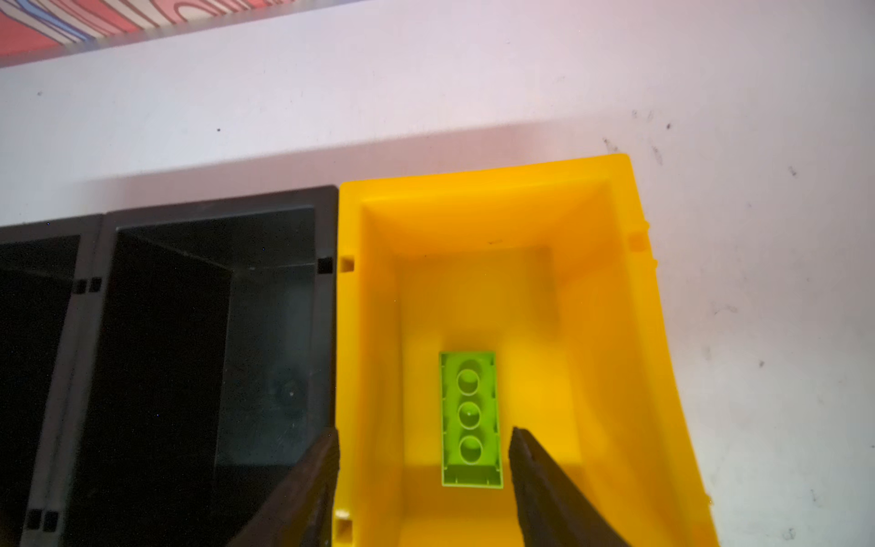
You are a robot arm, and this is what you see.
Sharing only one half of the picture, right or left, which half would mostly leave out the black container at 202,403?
Right
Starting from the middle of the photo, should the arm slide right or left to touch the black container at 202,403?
Left
